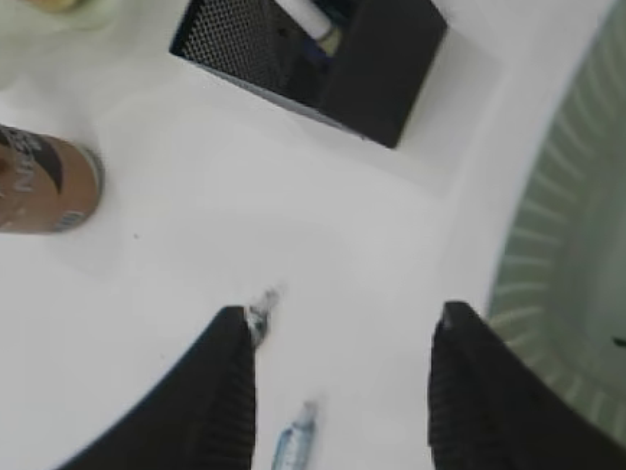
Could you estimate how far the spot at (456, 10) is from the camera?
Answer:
349 millimeters.
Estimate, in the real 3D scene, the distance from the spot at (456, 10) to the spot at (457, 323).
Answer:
277 millimeters.
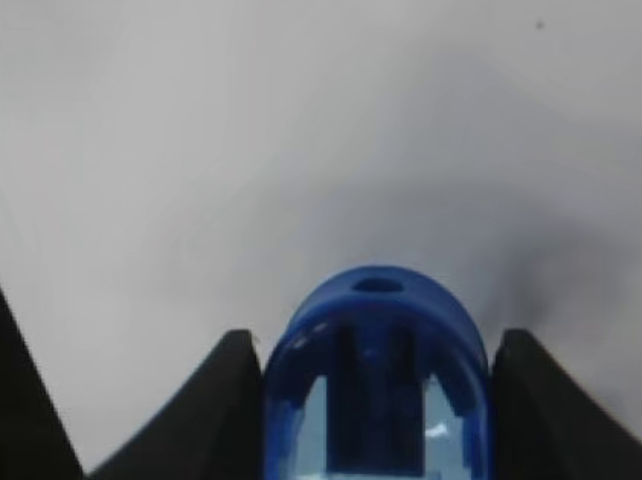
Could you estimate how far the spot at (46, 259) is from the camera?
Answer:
176 millimeters.
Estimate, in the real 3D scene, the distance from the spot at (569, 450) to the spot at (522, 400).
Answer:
13 millimeters.
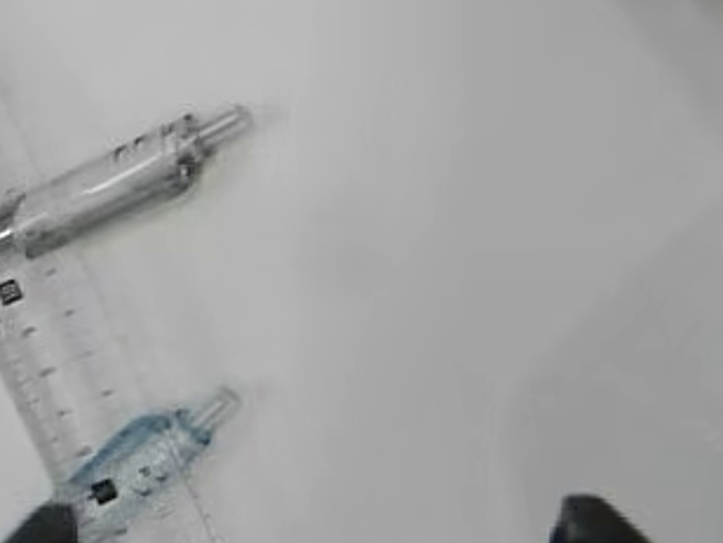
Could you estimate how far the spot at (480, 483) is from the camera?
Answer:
263 millimeters.
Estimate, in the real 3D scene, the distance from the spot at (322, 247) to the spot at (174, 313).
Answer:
38 millimeters.
